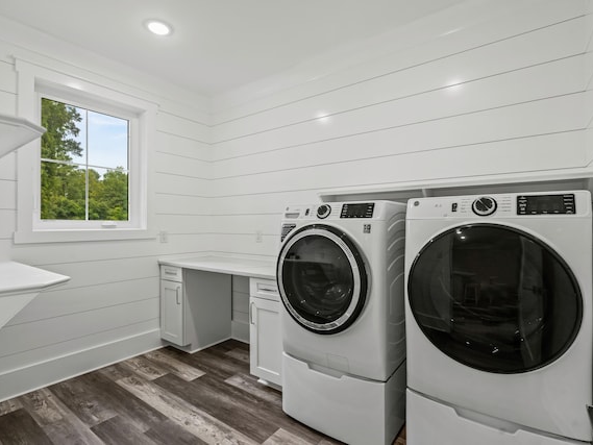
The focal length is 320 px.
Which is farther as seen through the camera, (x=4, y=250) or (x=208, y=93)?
(x=208, y=93)

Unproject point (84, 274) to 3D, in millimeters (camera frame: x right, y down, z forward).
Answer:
(-1525, 376, 2347)

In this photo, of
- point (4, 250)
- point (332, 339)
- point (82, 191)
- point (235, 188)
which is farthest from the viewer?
point (235, 188)

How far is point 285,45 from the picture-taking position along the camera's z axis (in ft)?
7.57

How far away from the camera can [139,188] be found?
109 inches

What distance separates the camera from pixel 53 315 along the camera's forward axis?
220cm

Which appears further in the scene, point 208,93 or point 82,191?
point 208,93

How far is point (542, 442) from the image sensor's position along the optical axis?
1.13m

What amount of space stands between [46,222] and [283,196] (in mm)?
1704

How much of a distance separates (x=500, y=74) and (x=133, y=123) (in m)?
2.69

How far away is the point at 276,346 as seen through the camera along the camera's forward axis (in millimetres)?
2043

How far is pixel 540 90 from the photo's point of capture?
169cm

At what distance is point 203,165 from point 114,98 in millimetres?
937

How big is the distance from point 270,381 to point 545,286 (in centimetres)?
163

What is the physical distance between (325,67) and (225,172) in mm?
1331

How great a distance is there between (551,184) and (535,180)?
0.28 meters

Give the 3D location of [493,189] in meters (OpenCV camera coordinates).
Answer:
(1.09, -0.19, 1.80)

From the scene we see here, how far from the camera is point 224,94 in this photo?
10.2 feet

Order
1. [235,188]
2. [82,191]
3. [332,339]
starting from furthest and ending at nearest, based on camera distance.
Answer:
[235,188]
[82,191]
[332,339]

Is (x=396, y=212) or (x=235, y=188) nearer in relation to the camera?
(x=396, y=212)

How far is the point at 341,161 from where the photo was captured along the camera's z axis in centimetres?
240

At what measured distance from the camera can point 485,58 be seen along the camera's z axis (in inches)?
72.6

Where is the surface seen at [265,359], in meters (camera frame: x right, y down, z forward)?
(-0.20, 0.89, 2.11)
